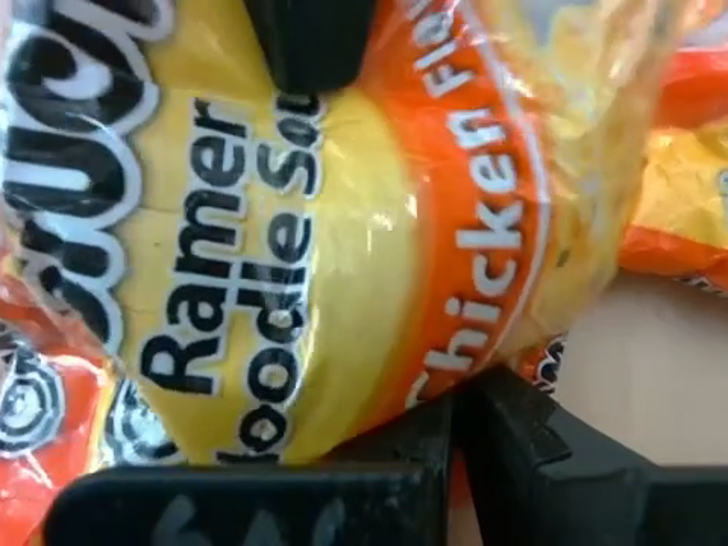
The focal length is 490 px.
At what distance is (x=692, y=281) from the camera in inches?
4.24

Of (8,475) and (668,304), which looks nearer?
(8,475)

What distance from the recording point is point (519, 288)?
0.067 m

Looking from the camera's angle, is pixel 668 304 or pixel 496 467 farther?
pixel 668 304

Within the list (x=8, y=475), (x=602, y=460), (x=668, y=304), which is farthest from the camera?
(x=668, y=304)

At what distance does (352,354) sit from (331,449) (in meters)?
0.014

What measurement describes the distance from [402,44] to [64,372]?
68mm

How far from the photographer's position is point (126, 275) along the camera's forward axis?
2.23 inches

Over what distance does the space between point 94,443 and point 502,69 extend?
76 millimetres

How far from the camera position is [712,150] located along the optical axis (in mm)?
103

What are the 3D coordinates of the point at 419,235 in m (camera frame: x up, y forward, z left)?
(0.005, 0.062, -0.007)

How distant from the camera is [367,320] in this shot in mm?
62

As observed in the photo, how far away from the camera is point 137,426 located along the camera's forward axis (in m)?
0.068

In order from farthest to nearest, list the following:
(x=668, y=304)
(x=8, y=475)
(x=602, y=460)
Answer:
(x=668, y=304) > (x=8, y=475) > (x=602, y=460)

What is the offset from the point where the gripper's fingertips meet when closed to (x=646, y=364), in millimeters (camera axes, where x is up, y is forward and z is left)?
(-2, 1, -46)

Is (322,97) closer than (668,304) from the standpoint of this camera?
Yes

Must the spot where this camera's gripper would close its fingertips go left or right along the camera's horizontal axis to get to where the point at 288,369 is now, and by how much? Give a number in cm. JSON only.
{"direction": "left", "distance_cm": 2.9}

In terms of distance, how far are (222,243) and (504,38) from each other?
0.149ft

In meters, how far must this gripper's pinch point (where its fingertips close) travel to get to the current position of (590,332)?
0.035

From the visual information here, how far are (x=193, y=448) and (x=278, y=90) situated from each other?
45 mm

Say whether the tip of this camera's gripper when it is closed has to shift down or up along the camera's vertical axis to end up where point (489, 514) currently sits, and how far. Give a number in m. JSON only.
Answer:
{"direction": "down", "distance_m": 0.018}

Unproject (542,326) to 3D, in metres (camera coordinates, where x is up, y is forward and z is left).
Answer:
(-0.009, 0.077, -0.029)

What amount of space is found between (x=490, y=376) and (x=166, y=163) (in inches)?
2.31

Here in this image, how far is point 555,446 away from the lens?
0.196 feet

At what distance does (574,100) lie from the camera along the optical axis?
0.217 ft

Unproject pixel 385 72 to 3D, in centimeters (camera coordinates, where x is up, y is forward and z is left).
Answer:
(2.7, 6.7, -0.3)

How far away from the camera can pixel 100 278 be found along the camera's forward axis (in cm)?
5.6
